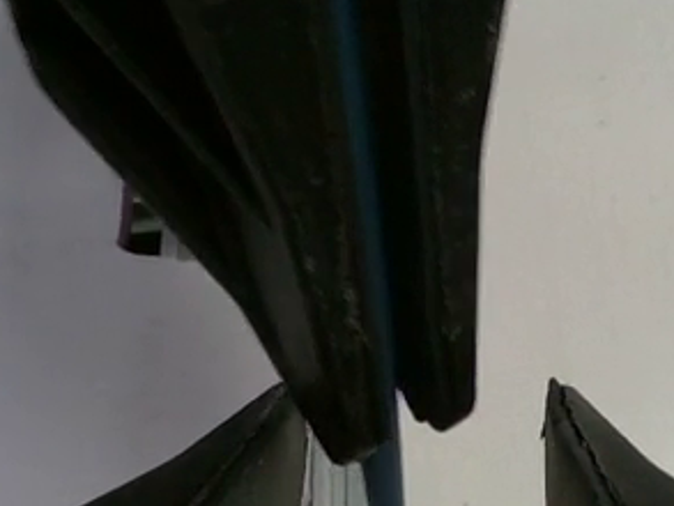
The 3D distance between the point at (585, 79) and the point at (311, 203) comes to 48.2 centimetres.
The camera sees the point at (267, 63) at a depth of 9.6 centimetres.
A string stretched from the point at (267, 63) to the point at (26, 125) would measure 58.4 centimetres.
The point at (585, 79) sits 54.8 centimetres from the camera.
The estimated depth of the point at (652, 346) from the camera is 45.0 centimetres.
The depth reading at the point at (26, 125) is 64.2 centimetres.
